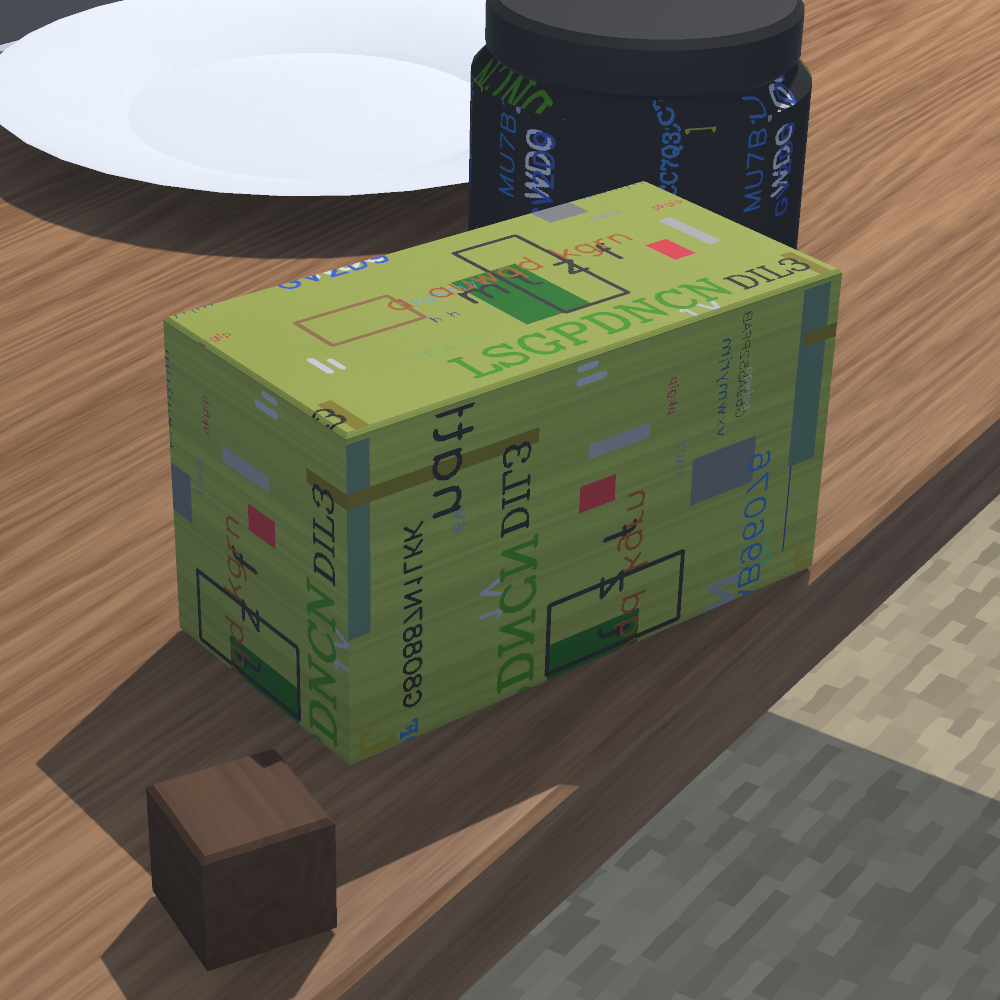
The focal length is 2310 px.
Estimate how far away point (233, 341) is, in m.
0.450
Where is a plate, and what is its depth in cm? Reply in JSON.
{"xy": [253, 93], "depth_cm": 78.3}
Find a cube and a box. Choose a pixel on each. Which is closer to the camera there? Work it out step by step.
Cube: pixel (242, 858), depth ~ 39.2 cm
Box: pixel (494, 457), depth ~ 44.4 cm
Compare the depths: 39.2 < 44.4
Answer: cube
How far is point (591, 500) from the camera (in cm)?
46.7
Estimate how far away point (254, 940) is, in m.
0.402
